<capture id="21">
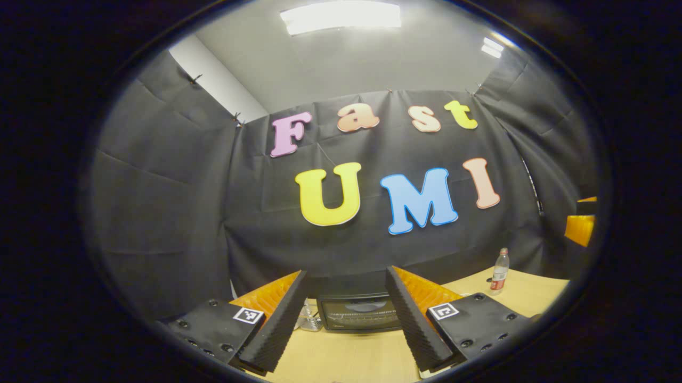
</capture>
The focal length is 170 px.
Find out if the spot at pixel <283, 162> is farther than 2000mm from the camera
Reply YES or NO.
NO.
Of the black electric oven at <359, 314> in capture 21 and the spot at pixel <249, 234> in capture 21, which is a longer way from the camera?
The spot at pixel <249, 234> in capture 21.
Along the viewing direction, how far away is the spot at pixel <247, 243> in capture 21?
About 800mm.
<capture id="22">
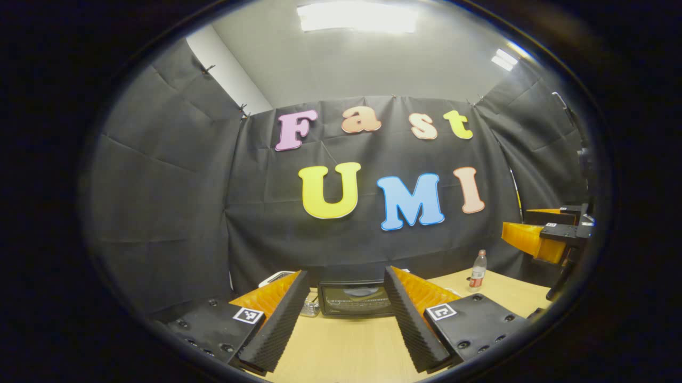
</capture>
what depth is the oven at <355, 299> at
About 484mm.
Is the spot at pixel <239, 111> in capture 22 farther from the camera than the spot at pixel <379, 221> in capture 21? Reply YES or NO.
YES.
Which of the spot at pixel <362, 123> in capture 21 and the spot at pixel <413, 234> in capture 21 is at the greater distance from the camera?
The spot at pixel <362, 123> in capture 21.
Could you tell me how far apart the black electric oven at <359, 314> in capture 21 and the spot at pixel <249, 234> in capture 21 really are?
About 716mm.
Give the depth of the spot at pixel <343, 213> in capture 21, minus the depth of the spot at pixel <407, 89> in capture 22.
-1263mm.
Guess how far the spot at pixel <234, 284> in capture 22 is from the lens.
About 797mm.
